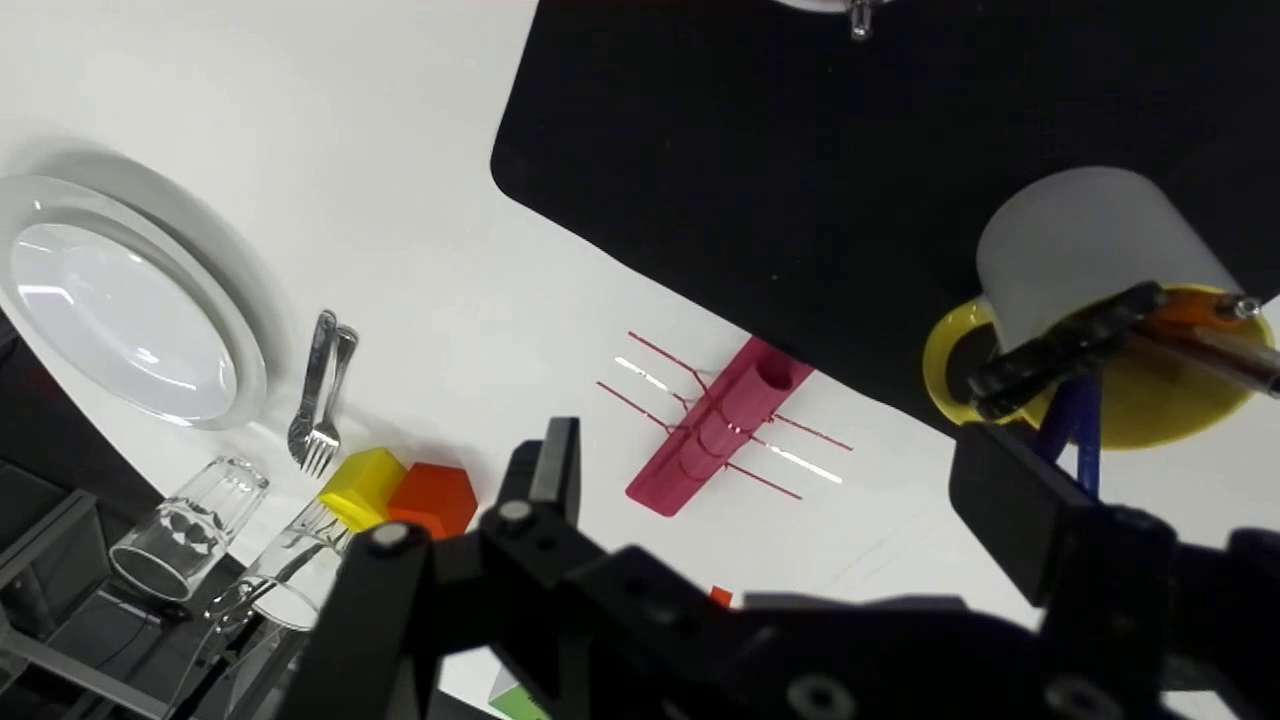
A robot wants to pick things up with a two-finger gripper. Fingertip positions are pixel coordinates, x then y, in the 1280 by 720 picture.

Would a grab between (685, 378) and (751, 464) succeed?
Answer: Yes

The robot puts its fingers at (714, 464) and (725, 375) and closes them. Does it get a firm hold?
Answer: No

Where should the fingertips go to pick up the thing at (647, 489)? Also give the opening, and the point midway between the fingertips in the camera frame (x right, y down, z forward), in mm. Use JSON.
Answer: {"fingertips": [[669, 423], [736, 460]], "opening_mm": 54, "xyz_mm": [51, 57, 472]}

